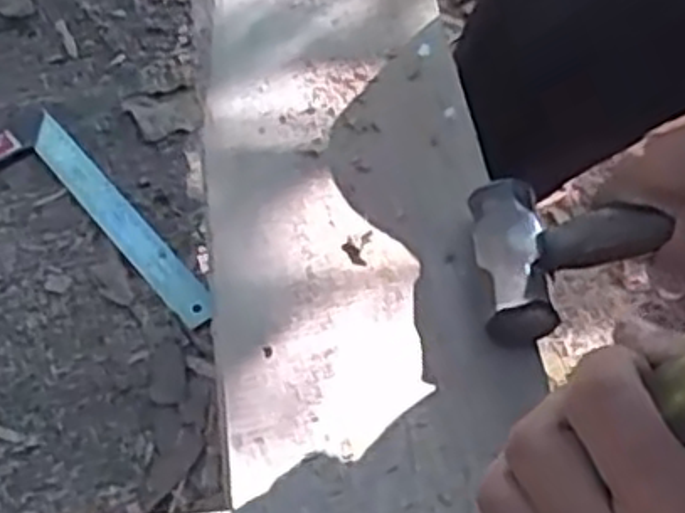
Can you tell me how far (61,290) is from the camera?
2.842ft

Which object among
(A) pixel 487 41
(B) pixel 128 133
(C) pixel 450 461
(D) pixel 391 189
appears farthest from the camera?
(B) pixel 128 133

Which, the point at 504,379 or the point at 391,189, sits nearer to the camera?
the point at 504,379

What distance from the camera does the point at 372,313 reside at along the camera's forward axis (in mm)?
540

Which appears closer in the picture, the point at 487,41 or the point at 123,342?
the point at 487,41

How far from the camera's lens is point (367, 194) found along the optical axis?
1.938ft

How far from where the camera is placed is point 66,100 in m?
0.99

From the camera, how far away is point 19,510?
760 mm

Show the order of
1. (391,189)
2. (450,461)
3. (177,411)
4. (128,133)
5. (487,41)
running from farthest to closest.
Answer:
(128,133)
(177,411)
(487,41)
(391,189)
(450,461)

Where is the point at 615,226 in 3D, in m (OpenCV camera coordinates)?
(0.142, -0.016, 0.522)

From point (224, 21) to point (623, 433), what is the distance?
18.67 inches

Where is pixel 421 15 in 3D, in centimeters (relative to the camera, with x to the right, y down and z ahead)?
(5.4, -16.6, 68.2)

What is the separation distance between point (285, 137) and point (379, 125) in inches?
2.38

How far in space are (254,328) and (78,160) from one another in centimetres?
49.2

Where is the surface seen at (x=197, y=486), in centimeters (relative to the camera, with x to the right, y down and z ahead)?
(-11.4, 18.2, 77.4)

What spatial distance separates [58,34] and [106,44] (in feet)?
0.17

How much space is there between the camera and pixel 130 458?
79.0 cm

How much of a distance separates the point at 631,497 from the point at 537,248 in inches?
10.60

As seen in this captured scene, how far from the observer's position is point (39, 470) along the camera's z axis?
0.78 m

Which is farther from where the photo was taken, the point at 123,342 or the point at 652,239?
the point at 123,342

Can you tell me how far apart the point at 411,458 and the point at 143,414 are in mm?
372

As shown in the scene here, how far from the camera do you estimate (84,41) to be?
1058 mm

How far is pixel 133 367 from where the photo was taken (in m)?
0.83
